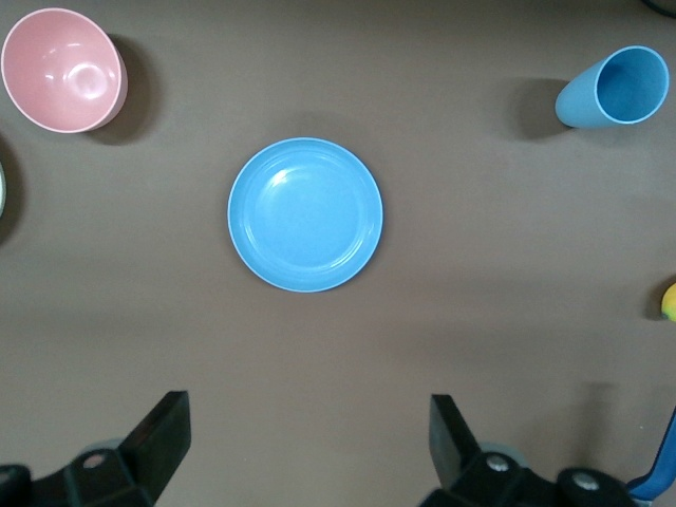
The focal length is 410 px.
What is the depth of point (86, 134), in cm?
53.3
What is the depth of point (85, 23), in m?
0.472
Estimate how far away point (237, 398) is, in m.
0.587
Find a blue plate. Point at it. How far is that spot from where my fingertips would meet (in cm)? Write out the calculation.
Where the fingertips would meet: pixel (313, 403), depth ≈ 16.4 cm
Blue plate: pixel (305, 214), depth ≈ 54.1 cm
Forward = object depth - fingertip depth = 54.1 - 16.4 = 37.7 cm
Right of the fingertips ≈ -3.5 cm
Down from the fingertips ≈ -11.3 cm
Distance = √(forward² + right² + down²) = √(37.7² + (-3.5)² + (-11.3)²) = 39.5 cm
